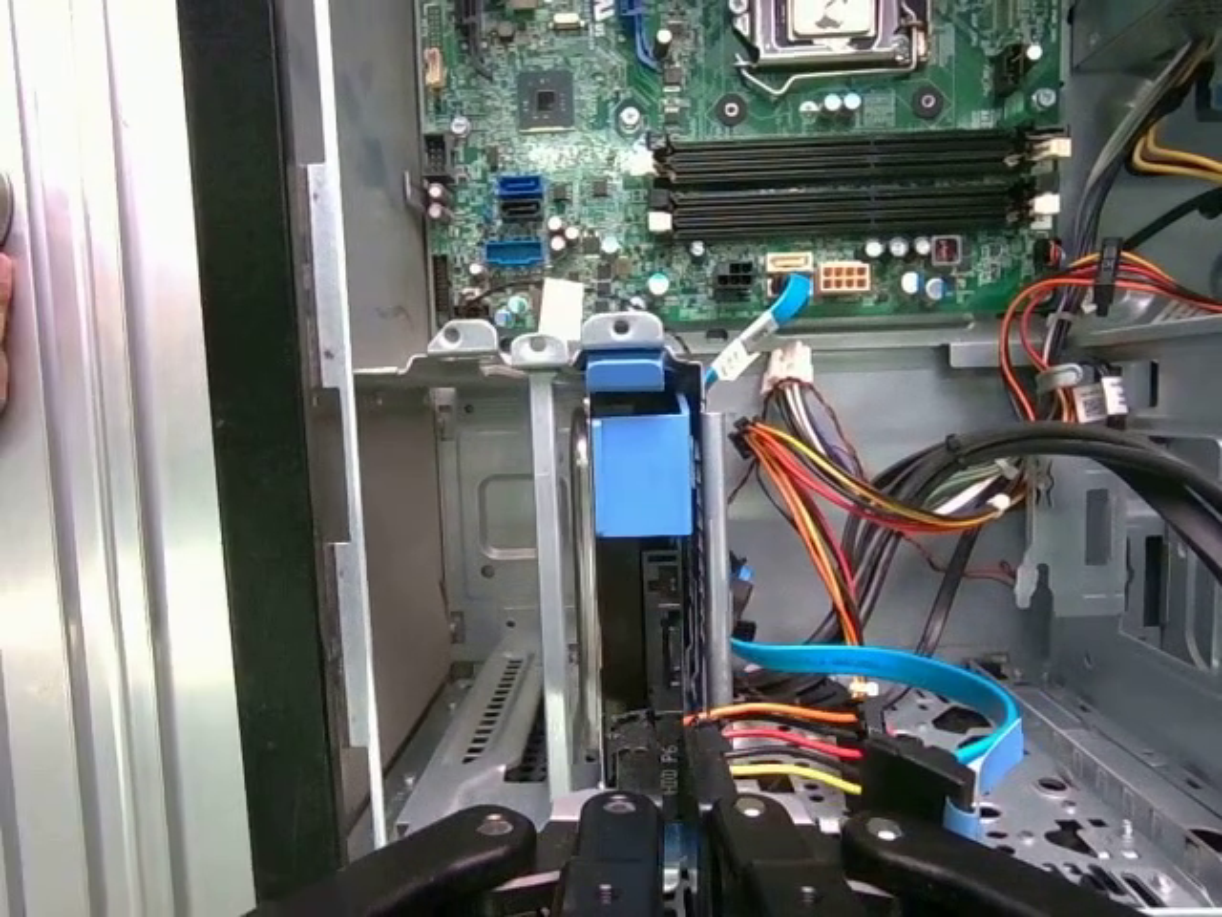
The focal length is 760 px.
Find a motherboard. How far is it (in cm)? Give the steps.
Position in the image: (663, 153)
Opposite edges: (424, 167), (1054, 167)
Span in pixels = 1054 − 424 = 630 px
True span ≈ 24.4 cm
Distance = focal length × true span / span in pixels = 760 × 24.4 / 630 = 29.4 cm
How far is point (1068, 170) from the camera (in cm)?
30.3
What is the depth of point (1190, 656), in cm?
24.7
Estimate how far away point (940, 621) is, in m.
0.310
